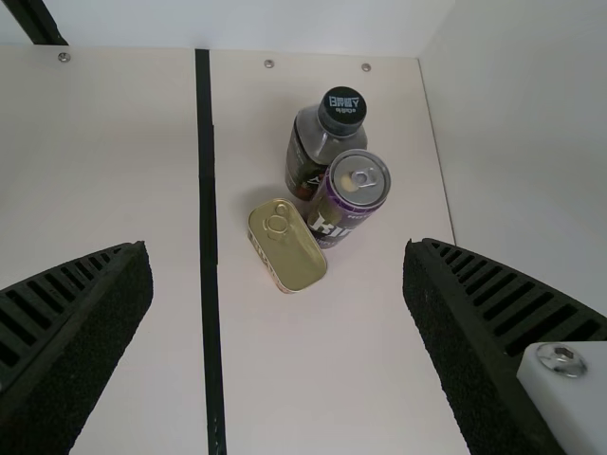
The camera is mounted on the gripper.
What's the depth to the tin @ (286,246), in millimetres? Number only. 396
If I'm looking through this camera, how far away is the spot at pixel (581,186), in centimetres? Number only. 31.5
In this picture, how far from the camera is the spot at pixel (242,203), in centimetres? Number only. 45.0
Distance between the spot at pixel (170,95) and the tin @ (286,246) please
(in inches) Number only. 10.0
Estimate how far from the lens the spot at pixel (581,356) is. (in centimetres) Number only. 6.0
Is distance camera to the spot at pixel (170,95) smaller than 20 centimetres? nope
